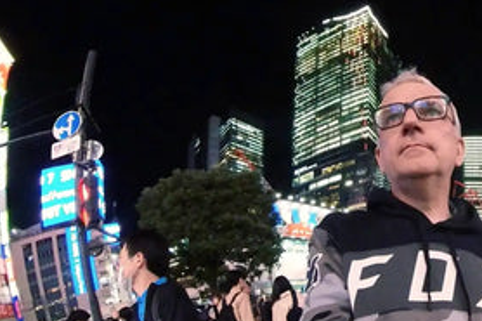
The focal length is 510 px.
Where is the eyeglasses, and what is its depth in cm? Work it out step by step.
Pixel: (418, 108)
Edges: (375, 118), (449, 103)
Apparent span = √((449 - 375)² + (118 - 103)²) = 76 px
Physical span ≈ 15.5 cm
Depth = focal length · physical span / apparent span = 510 · 15.5 / 76 = 104.0 cm
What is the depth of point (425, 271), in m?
0.977
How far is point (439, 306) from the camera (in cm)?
95.3
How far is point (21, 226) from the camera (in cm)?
159.6
